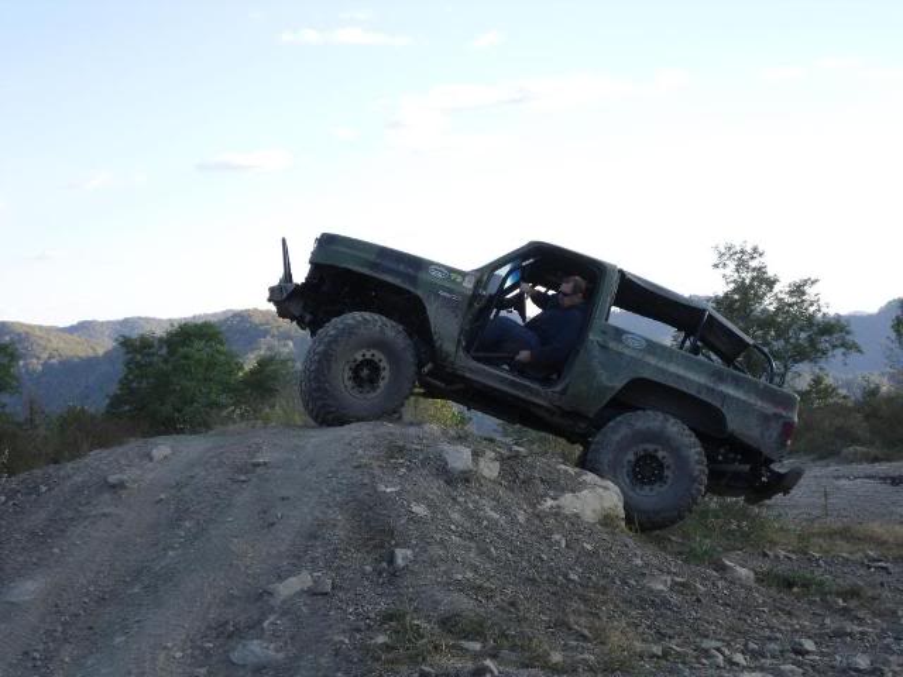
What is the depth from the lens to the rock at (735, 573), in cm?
1115.8
